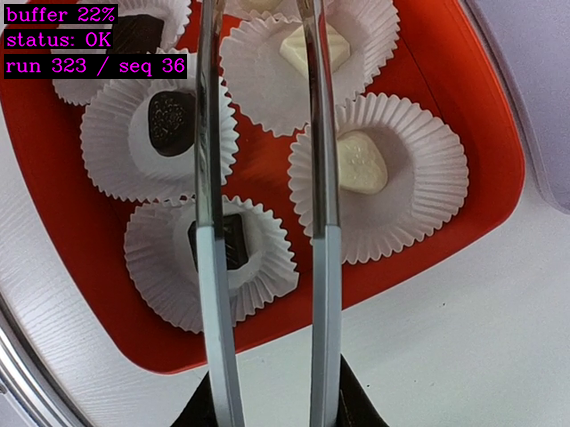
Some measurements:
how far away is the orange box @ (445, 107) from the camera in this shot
5.1 inches
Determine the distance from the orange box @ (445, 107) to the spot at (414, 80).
0.9 inches
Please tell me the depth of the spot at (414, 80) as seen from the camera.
5.4 inches
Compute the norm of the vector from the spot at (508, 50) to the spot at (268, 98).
5.9 inches
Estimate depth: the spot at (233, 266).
5.6 inches
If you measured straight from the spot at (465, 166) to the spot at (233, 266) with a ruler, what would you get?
4.6 inches
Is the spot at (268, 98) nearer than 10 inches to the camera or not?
yes
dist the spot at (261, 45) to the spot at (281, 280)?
4.3 inches
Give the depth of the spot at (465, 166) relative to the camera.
4.7 inches
